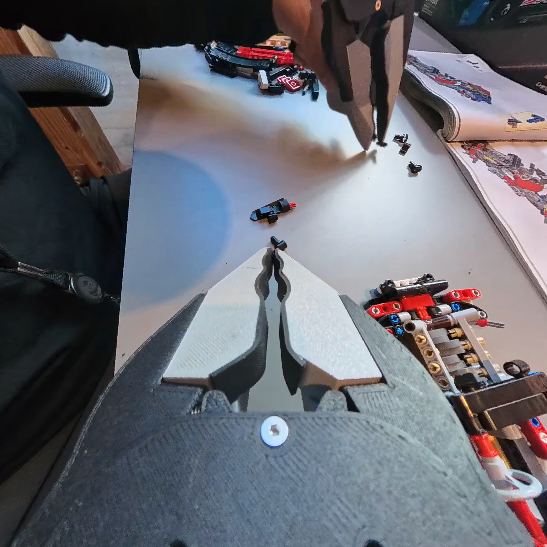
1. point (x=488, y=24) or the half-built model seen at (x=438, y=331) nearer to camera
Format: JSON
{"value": "half-built model seen at (x=438, y=331)"}
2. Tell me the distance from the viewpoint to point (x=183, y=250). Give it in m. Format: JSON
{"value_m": 0.191}
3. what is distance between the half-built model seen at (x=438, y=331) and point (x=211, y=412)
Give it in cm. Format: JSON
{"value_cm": 14.7}
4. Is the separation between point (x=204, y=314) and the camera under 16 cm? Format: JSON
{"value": true}
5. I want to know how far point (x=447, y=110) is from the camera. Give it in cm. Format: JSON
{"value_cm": 28.7}
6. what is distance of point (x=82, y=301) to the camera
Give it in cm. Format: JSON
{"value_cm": 19.5}
